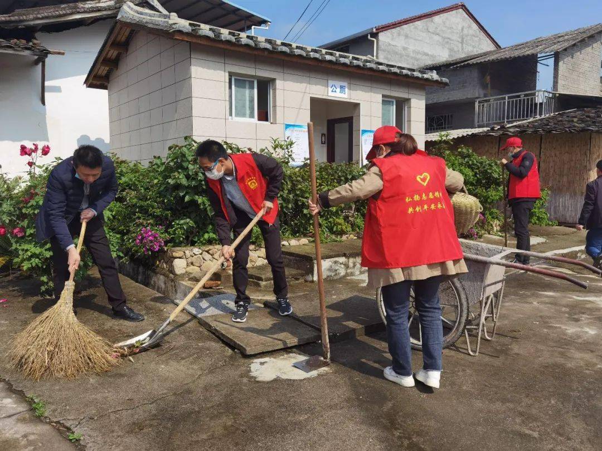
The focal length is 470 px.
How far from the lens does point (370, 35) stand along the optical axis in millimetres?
22266

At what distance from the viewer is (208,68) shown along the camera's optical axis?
9305 mm

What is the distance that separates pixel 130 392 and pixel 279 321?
1755 millimetres

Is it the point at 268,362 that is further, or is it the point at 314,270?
the point at 314,270

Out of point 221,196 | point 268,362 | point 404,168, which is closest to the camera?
point 404,168

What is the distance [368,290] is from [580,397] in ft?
9.92

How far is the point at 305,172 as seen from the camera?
7891 mm

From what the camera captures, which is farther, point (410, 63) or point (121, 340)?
point (410, 63)

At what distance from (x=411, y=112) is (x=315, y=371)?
33.8 feet

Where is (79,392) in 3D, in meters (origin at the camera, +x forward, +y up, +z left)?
(3.39, -1.19, 1.58)

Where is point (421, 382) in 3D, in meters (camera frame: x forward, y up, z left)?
(3.49, -1.16, -0.88)

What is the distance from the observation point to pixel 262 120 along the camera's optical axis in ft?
34.4

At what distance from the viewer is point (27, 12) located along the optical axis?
40.0 ft

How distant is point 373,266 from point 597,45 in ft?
80.8

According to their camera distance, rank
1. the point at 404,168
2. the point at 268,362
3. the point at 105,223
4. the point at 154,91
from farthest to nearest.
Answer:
the point at 154,91, the point at 105,223, the point at 268,362, the point at 404,168

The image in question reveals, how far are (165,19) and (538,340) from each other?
8.17 metres

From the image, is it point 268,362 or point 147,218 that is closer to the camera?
point 268,362

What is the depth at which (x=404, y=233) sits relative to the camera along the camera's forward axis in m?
3.31

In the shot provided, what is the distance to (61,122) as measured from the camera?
13078 mm

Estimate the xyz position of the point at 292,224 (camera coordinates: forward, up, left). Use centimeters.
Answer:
(784, 2, 14)

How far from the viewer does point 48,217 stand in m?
4.43

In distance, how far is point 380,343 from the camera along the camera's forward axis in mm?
4449

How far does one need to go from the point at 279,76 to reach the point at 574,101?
45.8 ft
